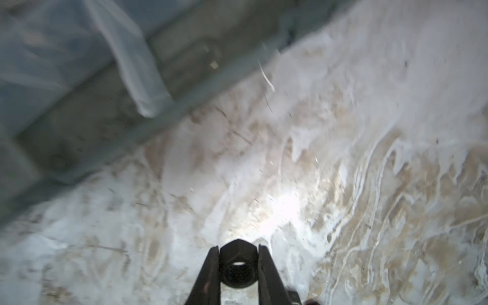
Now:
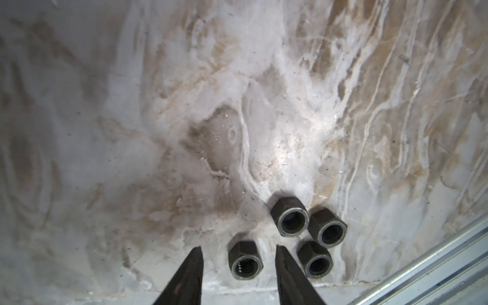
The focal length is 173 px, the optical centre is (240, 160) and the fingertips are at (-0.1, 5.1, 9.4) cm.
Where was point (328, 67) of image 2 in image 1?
[322, 226]
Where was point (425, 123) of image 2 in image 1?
[384, 261]
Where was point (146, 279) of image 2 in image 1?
out of view
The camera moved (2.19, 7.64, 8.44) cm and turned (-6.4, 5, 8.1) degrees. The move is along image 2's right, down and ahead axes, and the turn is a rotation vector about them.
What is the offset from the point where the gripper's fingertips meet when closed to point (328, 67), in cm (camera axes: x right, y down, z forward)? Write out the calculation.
Same point in image 1: (322, 226)
Lens distortion: small, but non-square pixels can throw off triangulation
Estimated depth ≈ 9.3 cm
Right of the camera ≈ 4.8 cm
Down from the camera ≈ -4.7 cm
From the fingertips = (right, down, depth) − fingertips = (4.8, -4.7, 9.3) − (-0.1, 5.1, 9.4) = (4.9, -9.8, -0.1) cm
Between the fingers? no
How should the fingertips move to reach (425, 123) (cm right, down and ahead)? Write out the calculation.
Same point in image 1: (384, 261)
Lens distortion: small, but non-square pixels can throw off triangulation
Estimated depth ≈ 11.0 cm
Right of the camera ≈ 11.8 cm
Down from the camera ≈ -2.2 cm
From the fingertips = (right, down, depth) − fingertips = (11.8, -2.2, 11.0) − (-0.1, 5.1, 9.4) = (11.9, -7.3, 1.6) cm
Between the fingers? no
